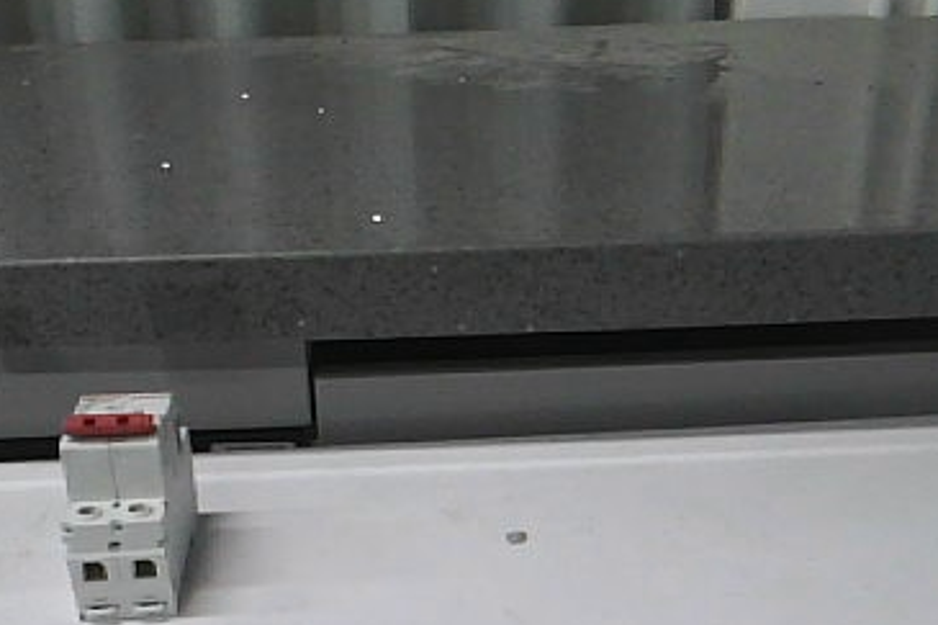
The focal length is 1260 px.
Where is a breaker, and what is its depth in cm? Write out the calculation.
Pixel: (124, 446)
Edges: (125, 393), (132, 617)
Span in the image = √((132 − 125)² + (617 − 393)²) = 224 px
Actual span ≈ 8.3 cm
Depth = focal length × actual span / span in the image = 1260 × 8.3 / 224 = 46.7 cm
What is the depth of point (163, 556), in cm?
45.2
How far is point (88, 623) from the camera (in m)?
0.468
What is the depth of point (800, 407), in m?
0.589
